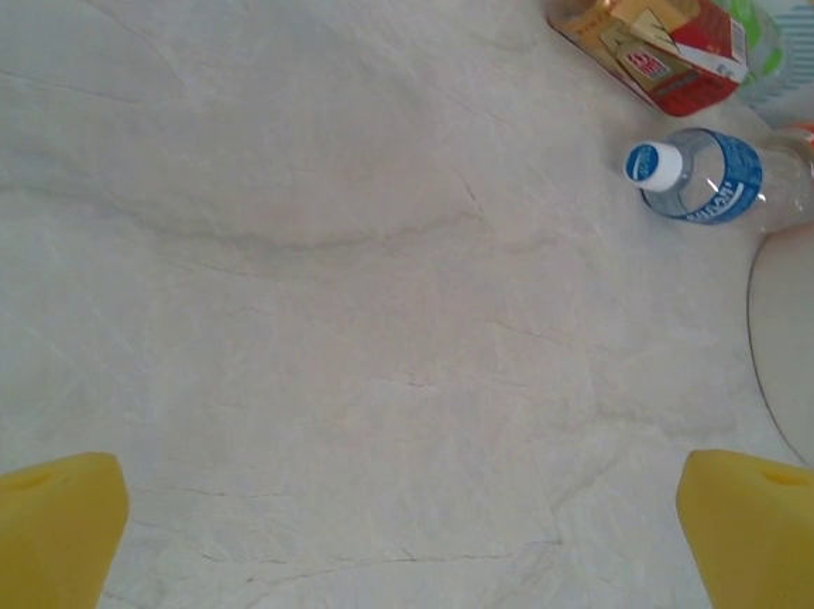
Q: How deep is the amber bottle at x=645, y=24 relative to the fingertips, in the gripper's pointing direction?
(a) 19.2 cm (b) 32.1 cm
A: (b) 32.1 cm
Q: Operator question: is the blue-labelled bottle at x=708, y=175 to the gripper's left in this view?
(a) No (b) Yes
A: (a) No
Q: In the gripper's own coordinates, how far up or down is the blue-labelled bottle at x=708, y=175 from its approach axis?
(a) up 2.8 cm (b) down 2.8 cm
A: (b) down 2.8 cm
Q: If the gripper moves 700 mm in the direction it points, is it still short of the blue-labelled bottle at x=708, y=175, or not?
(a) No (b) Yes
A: (a) No
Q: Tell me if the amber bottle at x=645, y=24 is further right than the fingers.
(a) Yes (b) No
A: (a) Yes
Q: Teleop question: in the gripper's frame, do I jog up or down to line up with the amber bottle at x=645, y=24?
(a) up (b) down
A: (a) up
